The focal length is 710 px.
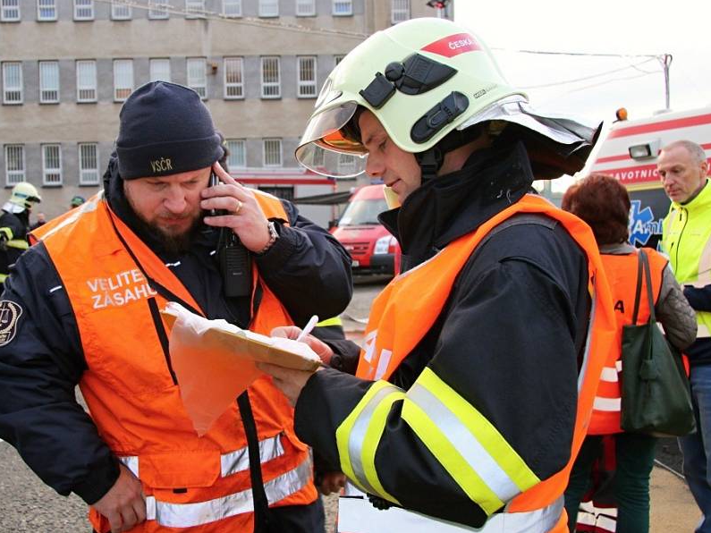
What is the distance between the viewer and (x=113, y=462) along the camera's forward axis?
2127 millimetres

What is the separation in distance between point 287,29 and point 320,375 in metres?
34.3

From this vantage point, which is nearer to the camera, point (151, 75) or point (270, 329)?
point (270, 329)

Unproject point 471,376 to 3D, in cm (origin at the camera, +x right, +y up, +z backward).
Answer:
(22, -20, -133)

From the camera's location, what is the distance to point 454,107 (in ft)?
5.29

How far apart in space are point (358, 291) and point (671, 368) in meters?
11.3

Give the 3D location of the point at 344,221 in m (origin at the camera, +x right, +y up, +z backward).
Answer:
(-0.24, 1.01, -15.91)

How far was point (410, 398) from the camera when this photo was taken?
1.43m

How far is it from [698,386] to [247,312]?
2.50 meters

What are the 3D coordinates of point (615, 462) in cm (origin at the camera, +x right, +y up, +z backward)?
(129, -97, -352)

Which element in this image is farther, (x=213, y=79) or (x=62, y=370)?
(x=213, y=79)

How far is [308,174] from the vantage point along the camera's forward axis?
97.0ft

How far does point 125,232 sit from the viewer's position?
7.47 feet

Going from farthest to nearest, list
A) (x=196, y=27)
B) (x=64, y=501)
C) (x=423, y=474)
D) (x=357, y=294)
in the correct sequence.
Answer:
(x=196, y=27) → (x=357, y=294) → (x=64, y=501) → (x=423, y=474)

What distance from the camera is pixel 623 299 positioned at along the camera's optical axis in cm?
330

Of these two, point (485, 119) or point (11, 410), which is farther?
point (11, 410)

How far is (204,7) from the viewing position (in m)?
35.3

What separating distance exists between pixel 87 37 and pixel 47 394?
121ft

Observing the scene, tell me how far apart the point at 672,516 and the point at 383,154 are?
342 centimetres

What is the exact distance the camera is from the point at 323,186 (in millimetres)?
31483

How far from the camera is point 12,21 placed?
34927 millimetres

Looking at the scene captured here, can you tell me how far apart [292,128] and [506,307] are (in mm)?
33917

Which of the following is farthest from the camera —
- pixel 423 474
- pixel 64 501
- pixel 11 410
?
pixel 64 501
